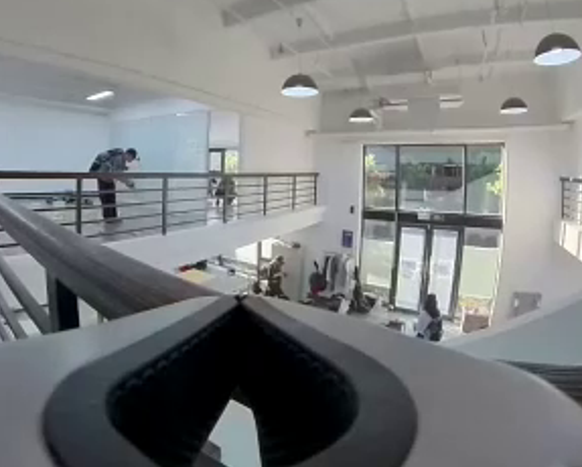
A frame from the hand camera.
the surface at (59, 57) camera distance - 182.0 cm.
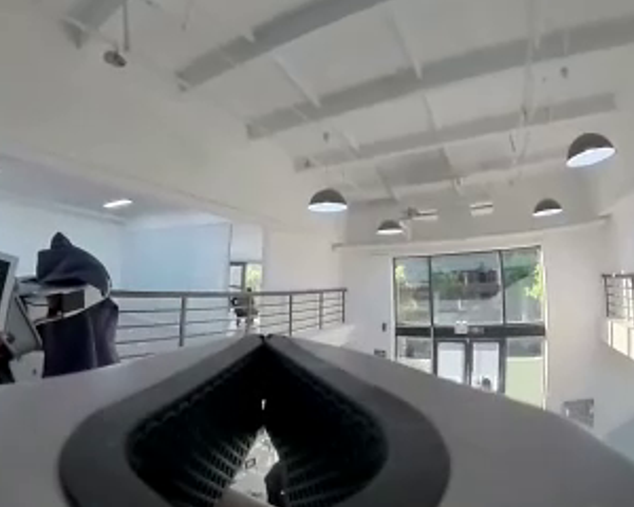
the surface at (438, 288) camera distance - 577.8 cm.
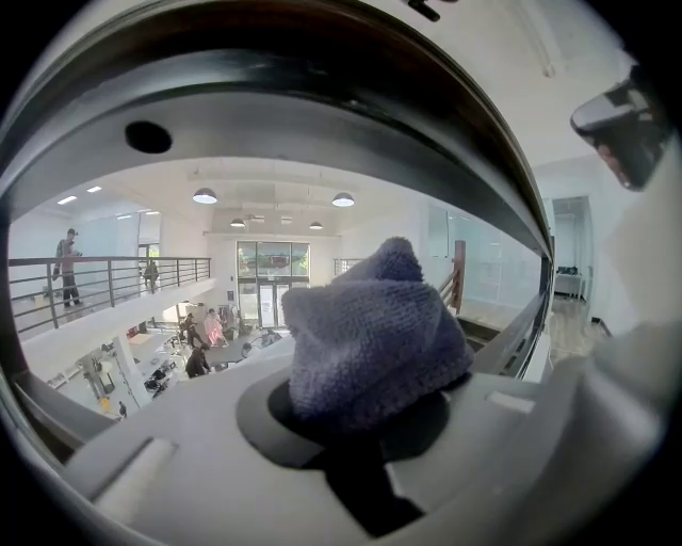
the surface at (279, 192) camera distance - 404.9 cm.
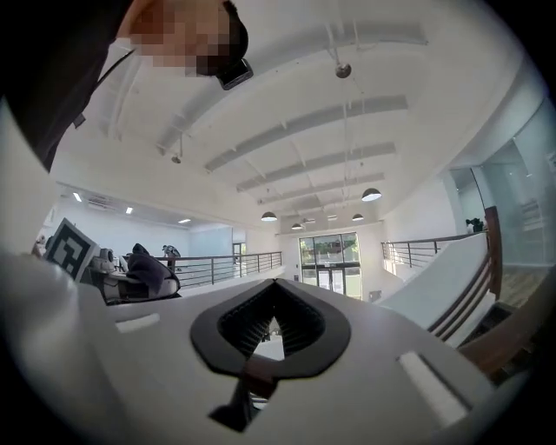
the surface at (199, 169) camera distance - 280.6 cm.
